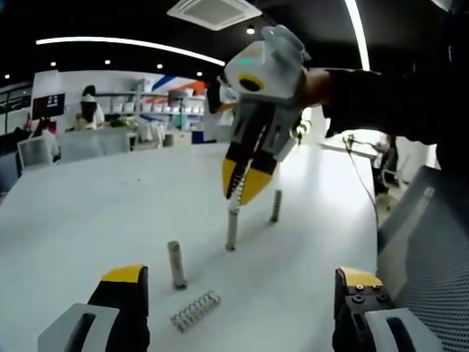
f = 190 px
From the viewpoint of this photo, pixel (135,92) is 401 cm away.
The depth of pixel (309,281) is 19 cm.
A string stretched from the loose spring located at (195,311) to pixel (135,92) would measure 511 cm.
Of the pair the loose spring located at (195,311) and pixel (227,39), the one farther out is pixel (227,39).
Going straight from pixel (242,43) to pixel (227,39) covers 35 cm.
